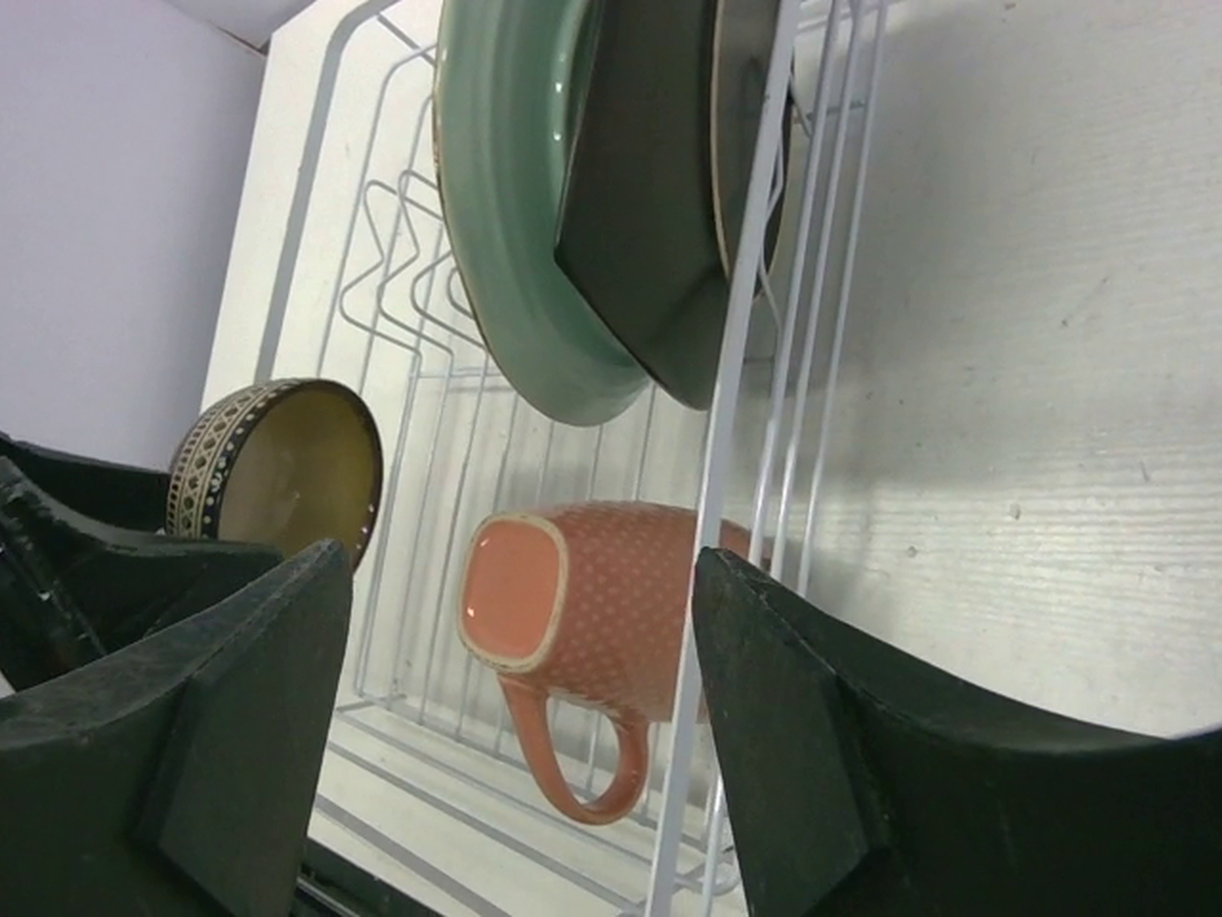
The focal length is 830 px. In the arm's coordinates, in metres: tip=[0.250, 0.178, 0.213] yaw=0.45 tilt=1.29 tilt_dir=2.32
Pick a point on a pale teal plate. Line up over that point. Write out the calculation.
Pale teal plate: pixel (505, 56)
Where the gripper would land: (942, 630)
Error right in the picture ~ -0.031 m
Error up in the picture ~ 0.147 m
Picture right, in the arm's axes = (cos(yaw), sin(yaw)) = (cos(0.45), sin(0.45)) = (0.900, 0.435)
Picture up, in the arm's axes = (-sin(yaw), cos(yaw)) = (-0.435, 0.900)
Move = error right * picture right + error up * picture up = -0.031 * (0.900, 0.435) + 0.147 * (-0.435, 0.900) = (-0.092, 0.119) m
Goal = tip + move = (0.250, 0.178) + (-0.092, 0.119) = (0.158, 0.297) m
Distance to move = sqrt((-0.092)**2 + 0.119**2) = 0.150 m
Already lined up (within 0.02 m)? 0.150 >= 0.02, so no
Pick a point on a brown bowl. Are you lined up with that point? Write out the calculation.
Brown bowl: pixel (281, 459)
Where the gripper would land: (942, 630)
Error right in the picture ~ -0.204 m
Error up in the picture ~ 0.074 m
Picture right, in the arm's axes = (cos(yaw), sin(yaw)) = (cos(0.45), sin(0.45)) = (0.900, 0.435)
Picture up, in the arm's axes = (-sin(yaw), cos(yaw)) = (-0.435, 0.900)
Move = error right * picture right + error up * picture up = -0.204 * (0.900, 0.435) + 0.074 * (-0.435, 0.900) = (-0.216, -0.022) m
Goal = tip + move = (0.250, 0.178) + (-0.216, -0.022) = (0.034, 0.156) m
Distance to move = sqrt((-0.216)**2 + (-0.022)**2) = 0.217 m
Lined up (within 0.02 m)? 0.217 >= 0.02, so no
